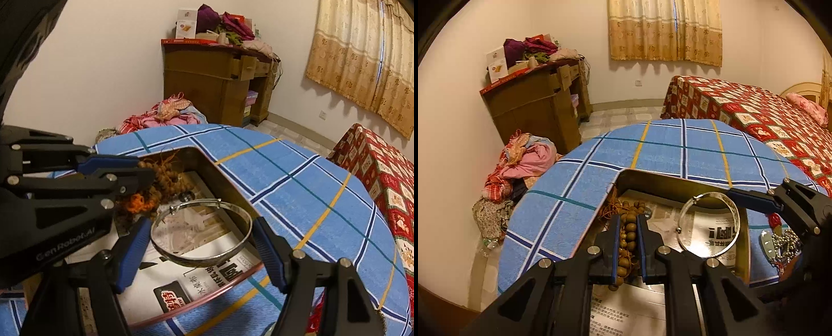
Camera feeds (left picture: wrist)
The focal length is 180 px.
Relative to the camera, point (216,195) sits at a depth of 191 mm.
Relative to the camera, point (237,69) sits at a depth of 928 mm.
Relative to the camera, point (161,30) sits at a depth of 958 mm.
Relative to the camera, the open box at (222,185) sits at a depth of 175 mm.
Relative to the camera, point (284,36) sits at a depth of 1403 mm.
Relative to the camera, point (147,118) sits at a depth of 1049 mm.
A straight line from point (273,126) to the open box at (222,185) would be 2021 mm long.
Of point (273,126) and point (105,228), the more distant from the viewpoint is point (273,126).
